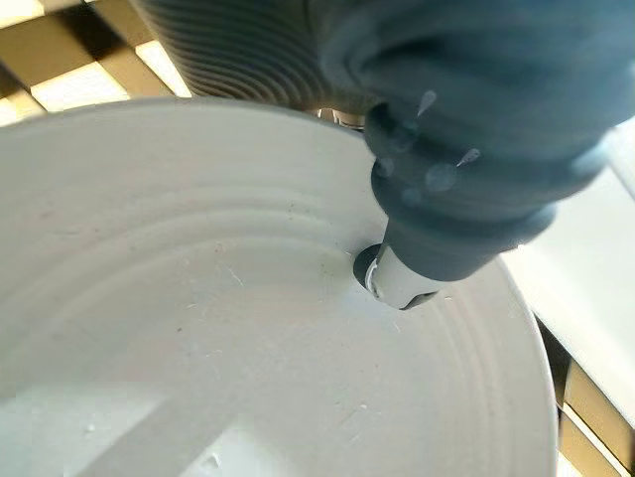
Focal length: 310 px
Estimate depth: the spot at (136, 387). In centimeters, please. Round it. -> 8 centimeters
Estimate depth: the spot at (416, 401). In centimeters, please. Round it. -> 11 centimeters
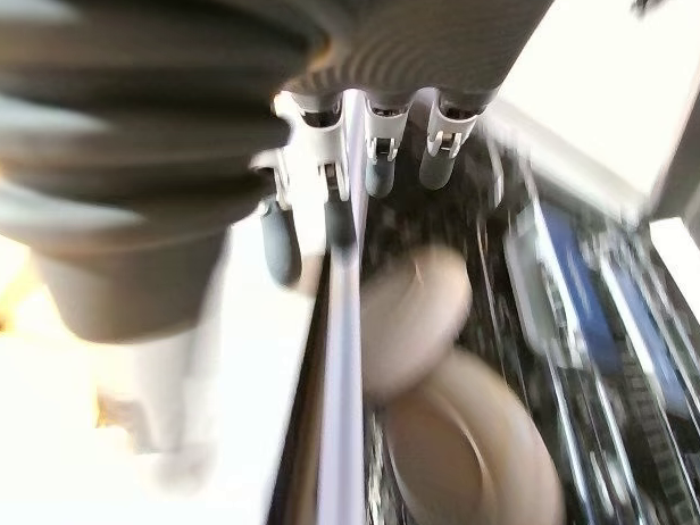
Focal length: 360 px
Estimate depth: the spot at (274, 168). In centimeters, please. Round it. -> 7 centimeters
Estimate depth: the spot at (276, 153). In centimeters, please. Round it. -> 7 centimeters
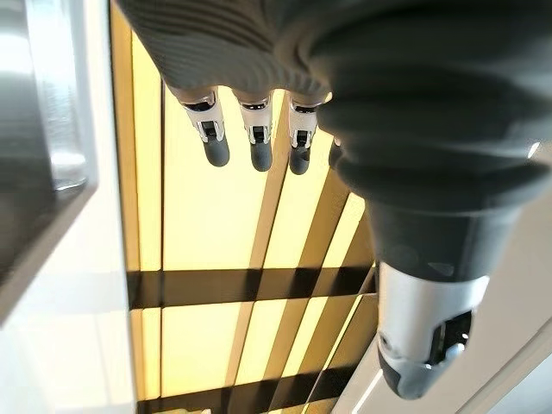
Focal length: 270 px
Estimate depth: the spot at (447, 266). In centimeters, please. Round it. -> 6 centimeters
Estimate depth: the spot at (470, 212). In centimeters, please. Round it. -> 5 centimeters
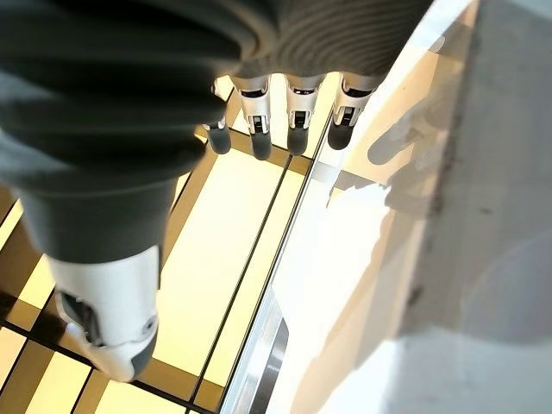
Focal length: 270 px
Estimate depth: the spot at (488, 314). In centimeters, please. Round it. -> 7 centimeters
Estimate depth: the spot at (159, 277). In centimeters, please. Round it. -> 8 centimeters
